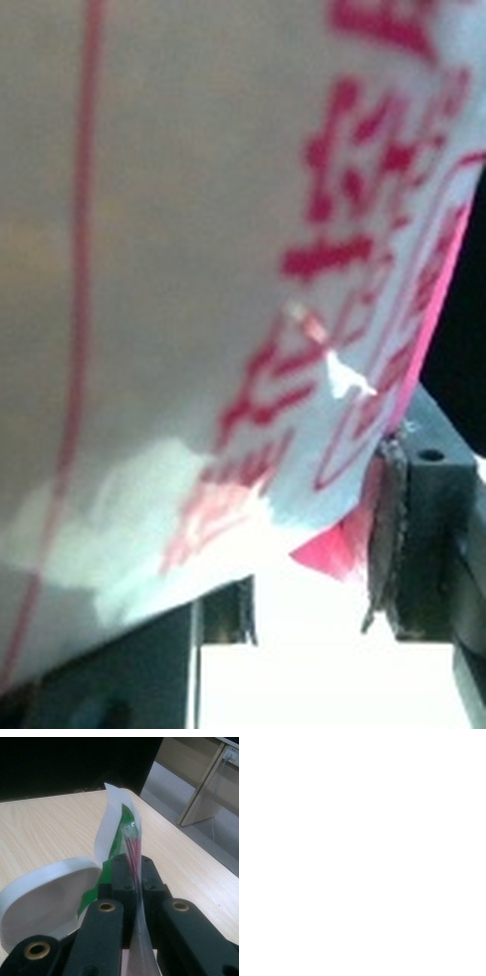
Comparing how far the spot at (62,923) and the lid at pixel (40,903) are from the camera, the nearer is the lid at pixel (40,903).
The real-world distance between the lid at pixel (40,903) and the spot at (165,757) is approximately 178.5 centimetres.
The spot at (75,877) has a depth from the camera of 13.5 centimetres.
